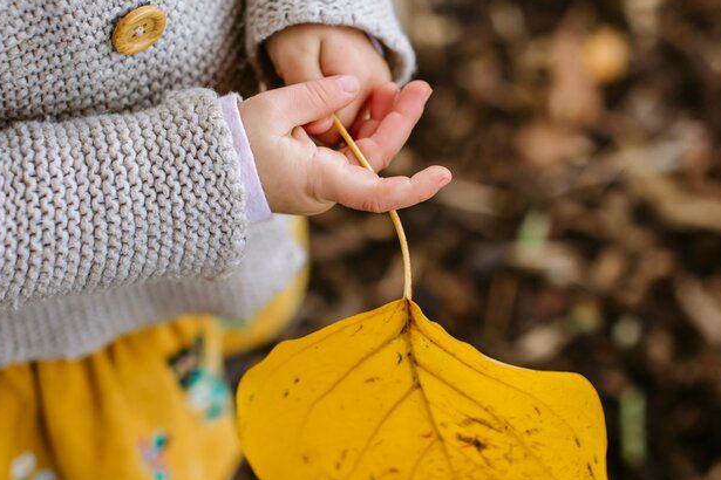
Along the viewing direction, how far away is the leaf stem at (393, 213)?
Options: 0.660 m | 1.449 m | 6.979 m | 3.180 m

0.660 m

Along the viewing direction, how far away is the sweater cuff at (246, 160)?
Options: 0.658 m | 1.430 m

0.658 m

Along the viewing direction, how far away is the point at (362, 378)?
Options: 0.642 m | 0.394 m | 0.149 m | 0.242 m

0.642 m

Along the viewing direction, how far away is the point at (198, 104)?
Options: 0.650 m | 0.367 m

0.650 m

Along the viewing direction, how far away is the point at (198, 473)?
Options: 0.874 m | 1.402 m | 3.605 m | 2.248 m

0.874 m

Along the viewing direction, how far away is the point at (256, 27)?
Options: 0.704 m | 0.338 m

0.704 m

